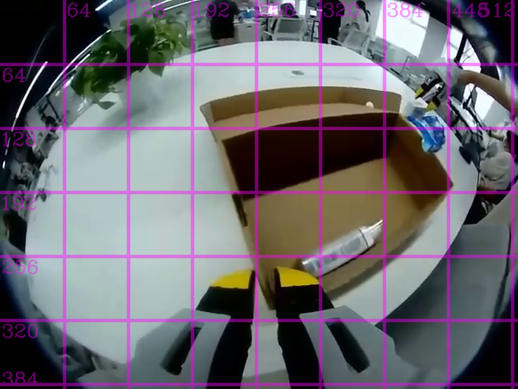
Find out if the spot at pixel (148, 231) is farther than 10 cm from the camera yes
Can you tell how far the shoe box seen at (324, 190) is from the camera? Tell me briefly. 22.8 cm, roughly.
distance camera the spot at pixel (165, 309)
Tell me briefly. Around 15.1 cm.
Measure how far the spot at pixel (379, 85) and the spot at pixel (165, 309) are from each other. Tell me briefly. Straight line: 84.6 cm.
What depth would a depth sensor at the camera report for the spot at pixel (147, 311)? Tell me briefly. About 14.5 cm.
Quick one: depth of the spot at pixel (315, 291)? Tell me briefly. I'd estimate 7.6 cm.
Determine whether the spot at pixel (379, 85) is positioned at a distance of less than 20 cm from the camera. no
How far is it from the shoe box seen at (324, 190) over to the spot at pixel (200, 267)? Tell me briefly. Around 19.0 cm, point to point.
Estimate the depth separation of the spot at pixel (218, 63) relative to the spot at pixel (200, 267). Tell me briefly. by 31.4 cm
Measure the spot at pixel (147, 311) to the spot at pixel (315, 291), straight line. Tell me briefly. Around 22.5 cm, point to point.
